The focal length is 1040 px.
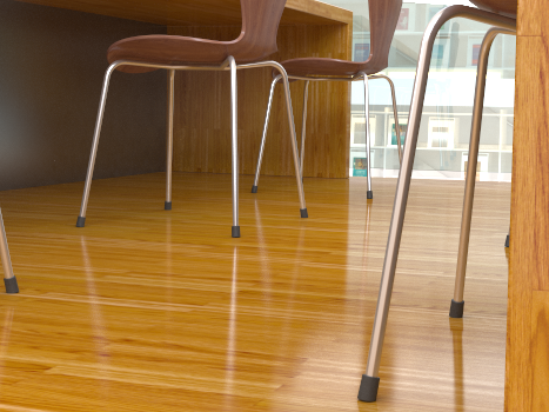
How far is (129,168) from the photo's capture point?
3769 mm

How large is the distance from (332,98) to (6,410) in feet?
9.66

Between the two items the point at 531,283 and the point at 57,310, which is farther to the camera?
the point at 57,310

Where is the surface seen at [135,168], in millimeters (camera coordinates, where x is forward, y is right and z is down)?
(3810, -505, -135)

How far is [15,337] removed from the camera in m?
1.19

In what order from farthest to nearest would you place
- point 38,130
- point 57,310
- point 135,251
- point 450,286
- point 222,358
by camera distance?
point 38,130 → point 135,251 → point 450,286 → point 57,310 → point 222,358

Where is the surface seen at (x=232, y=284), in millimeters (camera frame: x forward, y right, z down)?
(1554, -63, 116)

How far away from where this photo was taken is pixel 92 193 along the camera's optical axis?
3020mm

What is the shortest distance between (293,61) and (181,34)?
1007 mm

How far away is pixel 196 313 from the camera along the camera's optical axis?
4.38 feet

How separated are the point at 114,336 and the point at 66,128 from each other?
7.39 feet

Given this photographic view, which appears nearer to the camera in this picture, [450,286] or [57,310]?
[57,310]

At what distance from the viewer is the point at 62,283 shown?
1545 mm

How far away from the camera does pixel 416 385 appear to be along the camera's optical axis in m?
1.01

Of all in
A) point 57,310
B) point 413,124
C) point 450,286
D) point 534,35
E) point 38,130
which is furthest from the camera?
point 38,130

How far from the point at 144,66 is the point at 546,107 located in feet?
6.13

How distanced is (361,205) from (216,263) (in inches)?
43.1

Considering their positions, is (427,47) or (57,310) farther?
(57,310)

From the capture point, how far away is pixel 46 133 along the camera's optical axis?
326 centimetres

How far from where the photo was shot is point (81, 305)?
1.38m

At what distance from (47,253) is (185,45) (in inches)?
21.7

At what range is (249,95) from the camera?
12.7ft

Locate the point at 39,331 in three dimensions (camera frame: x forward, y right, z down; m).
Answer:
(1.22, -0.27, 0.15)
